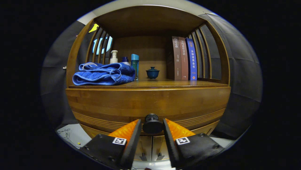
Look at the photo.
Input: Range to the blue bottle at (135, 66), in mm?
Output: From the viewpoint of this photo, the blue bottle at (135, 66) is 345 millimeters away.
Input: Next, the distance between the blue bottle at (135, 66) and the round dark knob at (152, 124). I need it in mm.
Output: In the real scene, the blue bottle at (135, 66) and the round dark knob at (152, 124) are separated by 307 millimeters, point to point.
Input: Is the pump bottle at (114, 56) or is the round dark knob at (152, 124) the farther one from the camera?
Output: Of the pump bottle at (114, 56) and the round dark knob at (152, 124), the one sitting further away is the pump bottle.
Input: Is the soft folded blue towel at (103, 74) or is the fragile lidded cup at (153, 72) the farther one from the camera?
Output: Comparing the fragile lidded cup at (153, 72) and the soft folded blue towel at (103, 74), the more distant object is the fragile lidded cup.
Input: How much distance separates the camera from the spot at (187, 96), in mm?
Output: The picture puts the spot at (187, 96) at a depth of 152 millimeters.
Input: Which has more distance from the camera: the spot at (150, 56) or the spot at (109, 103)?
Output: Comparing the spot at (109, 103) with the spot at (150, 56), the object at greater depth is the spot at (150, 56).
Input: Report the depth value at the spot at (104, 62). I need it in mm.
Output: From the lens, the spot at (104, 62) is about 364 millimeters away.
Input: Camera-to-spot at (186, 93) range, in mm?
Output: The z-distance from the camera to the spot at (186, 93) is 151 millimeters.
